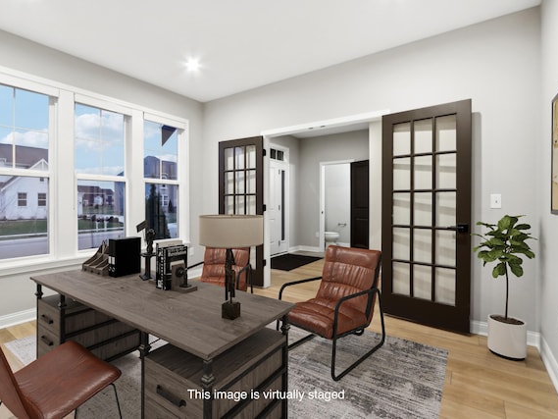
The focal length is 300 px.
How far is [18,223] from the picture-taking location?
3110mm

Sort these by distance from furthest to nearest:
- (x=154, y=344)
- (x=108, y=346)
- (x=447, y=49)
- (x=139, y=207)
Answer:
1. (x=139, y=207)
2. (x=447, y=49)
3. (x=154, y=344)
4. (x=108, y=346)

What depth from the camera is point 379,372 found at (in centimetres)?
228

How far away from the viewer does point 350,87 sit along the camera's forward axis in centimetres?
367

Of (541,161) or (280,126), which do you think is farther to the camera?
(280,126)

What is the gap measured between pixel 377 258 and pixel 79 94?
376 centimetres

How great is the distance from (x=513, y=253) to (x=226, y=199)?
11.7 ft

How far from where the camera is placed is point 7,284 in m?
2.95

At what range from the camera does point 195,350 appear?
1.17 m

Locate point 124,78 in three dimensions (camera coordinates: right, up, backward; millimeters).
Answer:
(-2081, 1748, -3948)

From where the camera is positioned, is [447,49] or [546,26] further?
[447,49]

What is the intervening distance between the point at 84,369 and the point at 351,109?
3.50 metres

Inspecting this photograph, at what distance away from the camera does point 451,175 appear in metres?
3.02

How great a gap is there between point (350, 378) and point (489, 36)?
3.24 metres

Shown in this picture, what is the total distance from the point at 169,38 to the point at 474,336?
4.23m

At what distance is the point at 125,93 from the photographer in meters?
3.96

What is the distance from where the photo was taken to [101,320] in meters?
2.13

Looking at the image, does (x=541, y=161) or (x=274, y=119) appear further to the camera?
(x=274, y=119)

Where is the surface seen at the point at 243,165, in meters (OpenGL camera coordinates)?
(-0.55, 0.68, -4.60)

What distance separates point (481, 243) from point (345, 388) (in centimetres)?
170

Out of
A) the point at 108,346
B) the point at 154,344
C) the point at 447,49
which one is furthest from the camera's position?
the point at 447,49

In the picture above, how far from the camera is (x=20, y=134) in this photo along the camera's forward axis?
3110 mm

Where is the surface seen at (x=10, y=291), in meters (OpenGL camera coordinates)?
(-2.76, -0.84, -2.97)
